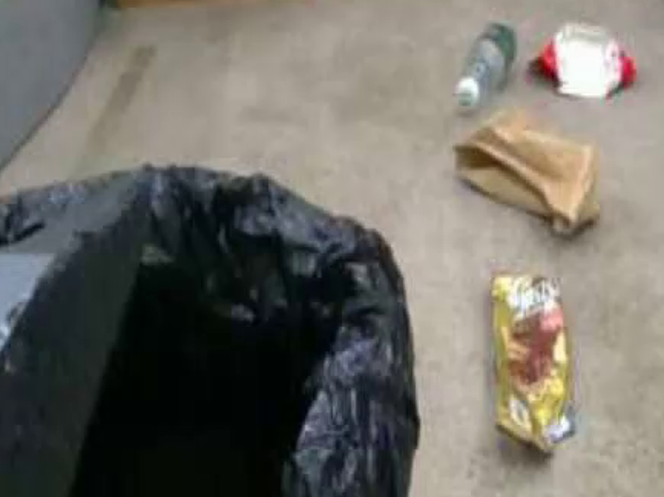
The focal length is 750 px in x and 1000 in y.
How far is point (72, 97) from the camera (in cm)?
120.5
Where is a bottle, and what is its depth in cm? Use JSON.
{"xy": [494, 49], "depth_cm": 111.4}
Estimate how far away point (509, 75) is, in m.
1.174
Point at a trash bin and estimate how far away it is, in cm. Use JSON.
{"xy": [166, 482], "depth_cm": 41.3}
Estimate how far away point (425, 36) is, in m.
1.318
